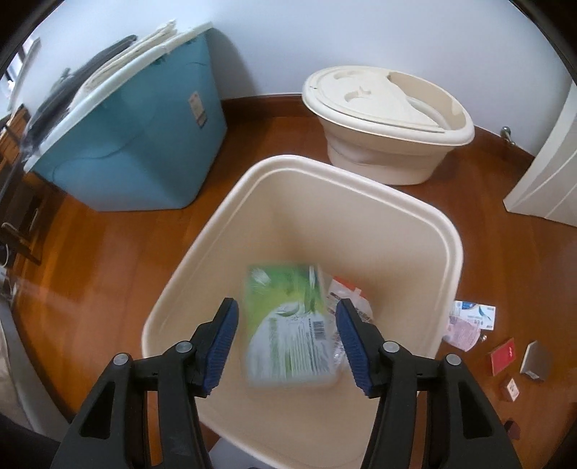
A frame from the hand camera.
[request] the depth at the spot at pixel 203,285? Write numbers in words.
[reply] nineteen centimetres
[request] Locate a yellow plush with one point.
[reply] not in this picture
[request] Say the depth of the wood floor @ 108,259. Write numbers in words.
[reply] fifty-one centimetres
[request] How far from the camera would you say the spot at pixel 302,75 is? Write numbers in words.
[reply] forty-nine centimetres
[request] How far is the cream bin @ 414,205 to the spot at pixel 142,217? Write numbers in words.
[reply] sixty-five centimetres
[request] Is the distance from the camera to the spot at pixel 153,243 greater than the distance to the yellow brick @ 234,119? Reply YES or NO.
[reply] not found
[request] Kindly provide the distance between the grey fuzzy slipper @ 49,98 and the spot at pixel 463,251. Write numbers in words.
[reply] no grey fuzzy slipper visible
